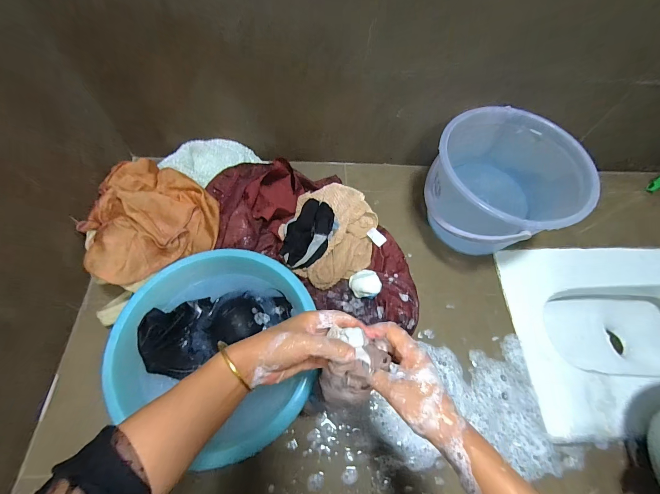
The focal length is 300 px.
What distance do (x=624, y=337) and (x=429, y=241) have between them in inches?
25.77

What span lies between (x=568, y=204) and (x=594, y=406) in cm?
41.7

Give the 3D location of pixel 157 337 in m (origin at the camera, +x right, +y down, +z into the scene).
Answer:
(-0.304, 0.159, 0.536)

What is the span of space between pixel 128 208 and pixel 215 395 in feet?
1.465

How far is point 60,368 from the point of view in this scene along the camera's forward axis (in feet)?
1.881

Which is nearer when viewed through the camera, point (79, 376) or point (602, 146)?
point (79, 376)

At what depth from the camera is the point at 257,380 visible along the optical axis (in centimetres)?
31.8

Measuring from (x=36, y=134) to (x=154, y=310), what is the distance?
1.322 feet

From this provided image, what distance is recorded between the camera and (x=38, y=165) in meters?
0.587

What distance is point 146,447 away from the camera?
0.245 meters

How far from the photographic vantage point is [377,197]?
32.81 inches

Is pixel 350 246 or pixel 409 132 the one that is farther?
pixel 409 132

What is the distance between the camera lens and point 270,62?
62.2cm

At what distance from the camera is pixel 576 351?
0.849m

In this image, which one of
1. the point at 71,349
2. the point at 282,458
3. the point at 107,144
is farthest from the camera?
the point at 107,144

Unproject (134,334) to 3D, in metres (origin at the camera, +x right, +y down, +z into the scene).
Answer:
(-0.337, 0.150, 0.524)

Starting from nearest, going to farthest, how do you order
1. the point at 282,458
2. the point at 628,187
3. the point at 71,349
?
the point at 282,458 < the point at 71,349 < the point at 628,187

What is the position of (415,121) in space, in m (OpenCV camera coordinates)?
(0.207, -0.304, 0.739)

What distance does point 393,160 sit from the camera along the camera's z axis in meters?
0.837

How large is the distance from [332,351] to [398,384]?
7.9 centimetres

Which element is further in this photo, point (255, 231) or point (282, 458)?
point (255, 231)

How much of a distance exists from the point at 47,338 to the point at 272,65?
69.7 centimetres

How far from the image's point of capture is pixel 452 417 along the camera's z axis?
0.975 feet
